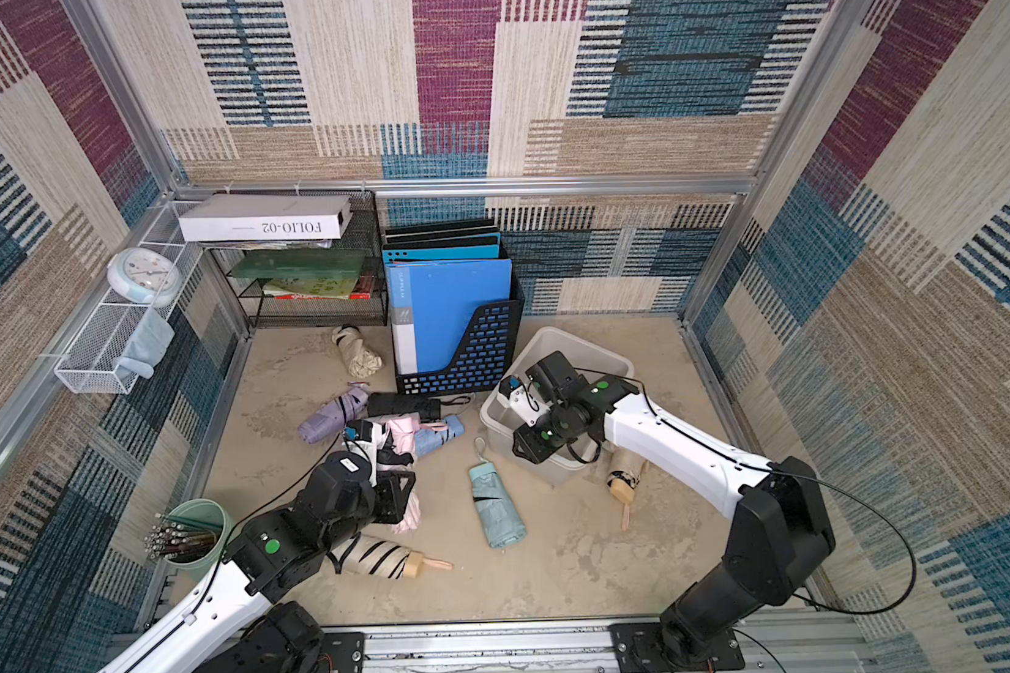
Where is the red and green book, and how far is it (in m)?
(340, 287), 1.025 m
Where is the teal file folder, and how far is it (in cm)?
(491, 249), 95.6 cm
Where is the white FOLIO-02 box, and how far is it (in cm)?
(325, 215), 80.3 cm
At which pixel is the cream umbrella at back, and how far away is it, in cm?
(362, 361), 107.1 cm
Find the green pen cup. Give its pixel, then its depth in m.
(176, 535), 0.699 m
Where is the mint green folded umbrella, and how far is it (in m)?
(504, 524), 0.861 m
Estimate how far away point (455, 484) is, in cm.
95.2
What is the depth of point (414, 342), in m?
0.985
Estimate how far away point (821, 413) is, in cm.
83.6
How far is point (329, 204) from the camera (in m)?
0.872
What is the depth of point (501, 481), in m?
0.933
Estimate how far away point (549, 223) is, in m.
1.059
